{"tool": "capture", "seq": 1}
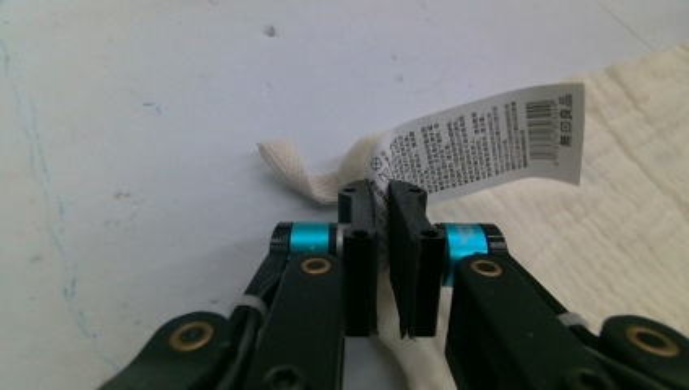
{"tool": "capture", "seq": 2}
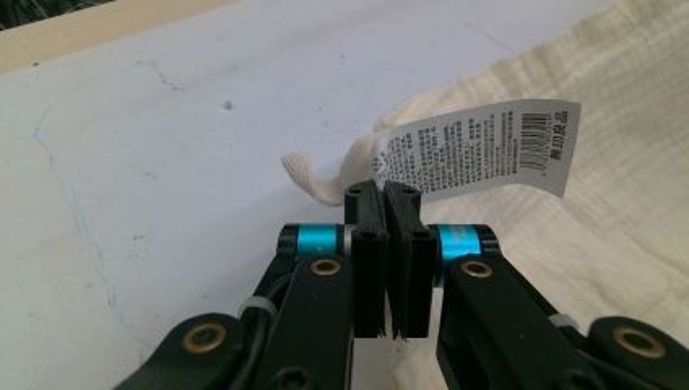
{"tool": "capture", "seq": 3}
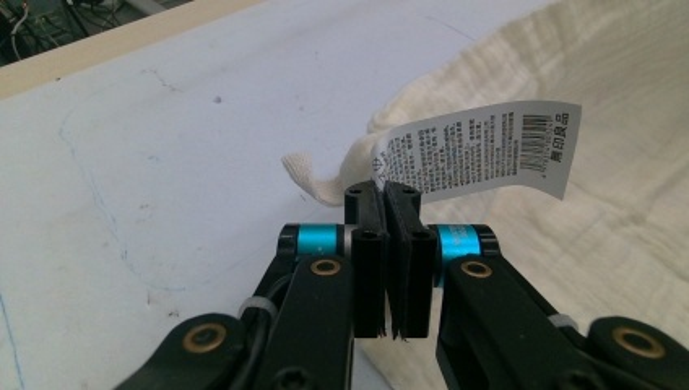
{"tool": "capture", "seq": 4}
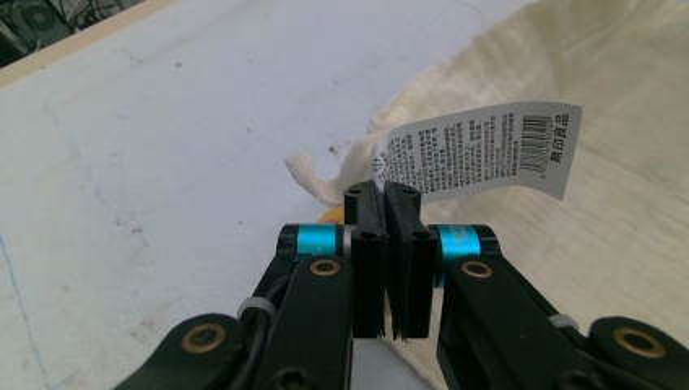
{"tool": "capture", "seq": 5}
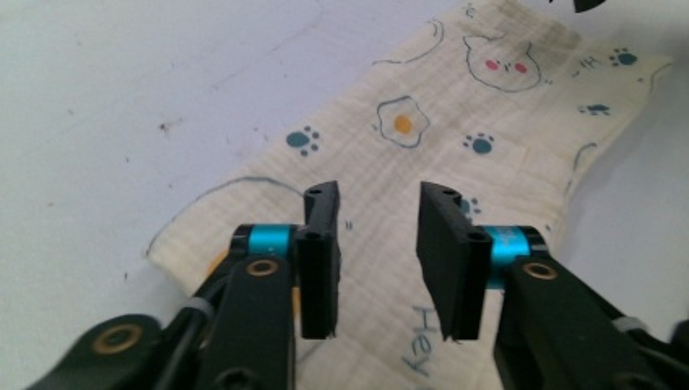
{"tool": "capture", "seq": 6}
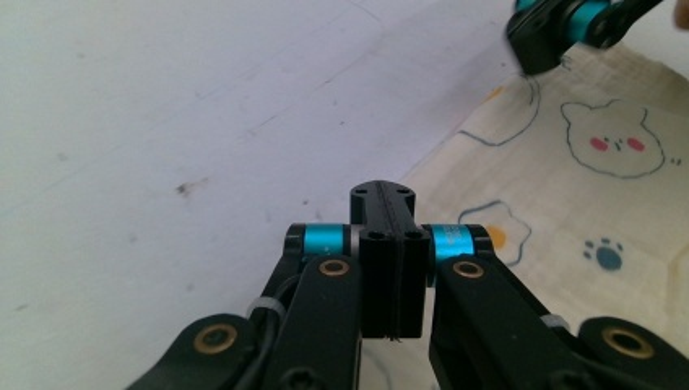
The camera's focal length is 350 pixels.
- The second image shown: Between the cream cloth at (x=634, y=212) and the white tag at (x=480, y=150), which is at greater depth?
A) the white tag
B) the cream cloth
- B) the cream cloth
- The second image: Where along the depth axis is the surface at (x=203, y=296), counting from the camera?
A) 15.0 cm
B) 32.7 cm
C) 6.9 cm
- A) 15.0 cm
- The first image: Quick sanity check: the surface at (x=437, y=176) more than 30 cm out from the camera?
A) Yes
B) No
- B) No
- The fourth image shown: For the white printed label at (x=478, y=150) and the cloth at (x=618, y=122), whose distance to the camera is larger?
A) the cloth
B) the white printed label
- A) the cloth
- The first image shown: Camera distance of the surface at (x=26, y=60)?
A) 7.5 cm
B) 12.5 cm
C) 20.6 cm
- B) 12.5 cm
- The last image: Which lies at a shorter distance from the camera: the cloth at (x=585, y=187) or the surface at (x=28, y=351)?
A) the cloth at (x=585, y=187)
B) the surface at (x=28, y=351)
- B) the surface at (x=28, y=351)
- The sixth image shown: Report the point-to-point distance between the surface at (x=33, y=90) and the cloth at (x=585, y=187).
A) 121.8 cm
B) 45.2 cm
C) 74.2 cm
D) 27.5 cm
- D) 27.5 cm
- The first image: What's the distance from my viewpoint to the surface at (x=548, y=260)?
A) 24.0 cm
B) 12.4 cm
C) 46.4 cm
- B) 12.4 cm
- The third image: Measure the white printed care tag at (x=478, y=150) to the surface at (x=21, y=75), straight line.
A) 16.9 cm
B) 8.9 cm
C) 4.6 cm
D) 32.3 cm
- D) 32.3 cm
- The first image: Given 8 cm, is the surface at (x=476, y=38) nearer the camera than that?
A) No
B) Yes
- A) No
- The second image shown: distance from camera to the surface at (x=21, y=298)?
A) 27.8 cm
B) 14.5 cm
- B) 14.5 cm
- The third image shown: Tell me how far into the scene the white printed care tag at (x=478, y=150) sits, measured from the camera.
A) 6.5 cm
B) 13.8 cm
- B) 13.8 cm
